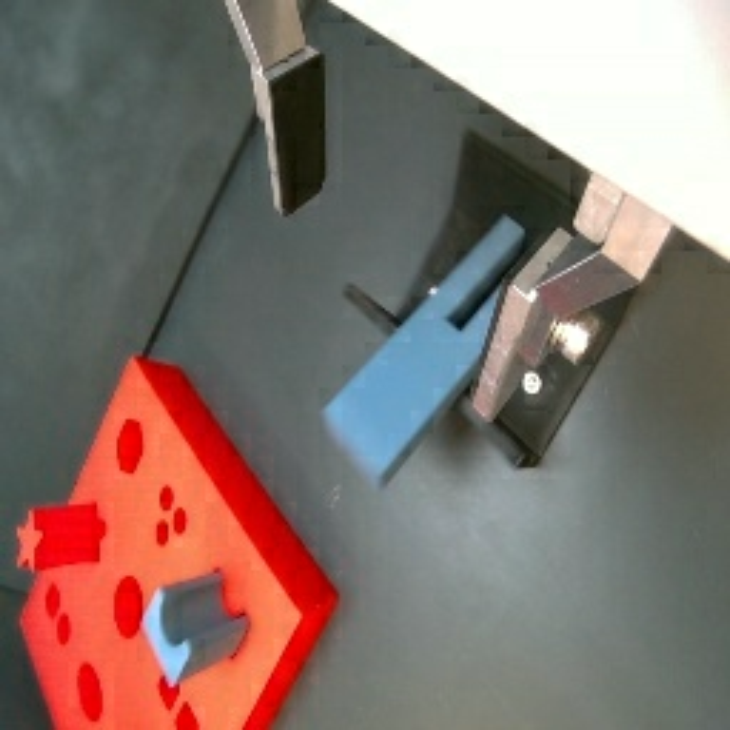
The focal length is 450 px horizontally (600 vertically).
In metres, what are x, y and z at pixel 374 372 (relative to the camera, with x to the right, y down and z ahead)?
(0.010, 0.002, 0.230)

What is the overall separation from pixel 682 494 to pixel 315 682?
255 mm

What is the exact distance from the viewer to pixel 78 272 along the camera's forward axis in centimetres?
41.1

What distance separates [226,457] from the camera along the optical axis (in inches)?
14.35

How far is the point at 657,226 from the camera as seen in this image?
0.083 meters

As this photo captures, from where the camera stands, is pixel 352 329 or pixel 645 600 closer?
pixel 645 600

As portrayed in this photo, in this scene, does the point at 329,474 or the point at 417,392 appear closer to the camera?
the point at 417,392

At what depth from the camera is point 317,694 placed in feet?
1.062

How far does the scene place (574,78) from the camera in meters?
0.063

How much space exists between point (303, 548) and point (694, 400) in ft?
0.854

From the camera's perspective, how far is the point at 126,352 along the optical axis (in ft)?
1.448

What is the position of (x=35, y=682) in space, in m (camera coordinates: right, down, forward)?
(-0.315, 0.232, 0.435)

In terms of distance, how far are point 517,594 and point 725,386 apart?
142 millimetres

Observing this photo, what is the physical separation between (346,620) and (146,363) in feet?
0.776

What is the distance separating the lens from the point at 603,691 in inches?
9.64

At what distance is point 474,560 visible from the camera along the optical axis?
0.284 meters

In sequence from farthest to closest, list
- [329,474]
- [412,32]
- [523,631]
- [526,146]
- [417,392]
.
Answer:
[329,474], [526,146], [523,631], [417,392], [412,32]

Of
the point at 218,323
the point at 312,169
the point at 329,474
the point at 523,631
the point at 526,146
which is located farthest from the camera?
the point at 218,323

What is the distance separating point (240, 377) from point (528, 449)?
0.791 ft

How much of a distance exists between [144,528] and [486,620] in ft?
0.863

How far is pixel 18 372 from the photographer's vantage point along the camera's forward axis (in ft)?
1.389

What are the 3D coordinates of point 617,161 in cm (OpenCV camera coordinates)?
(3.8, -2.3, 6.5)
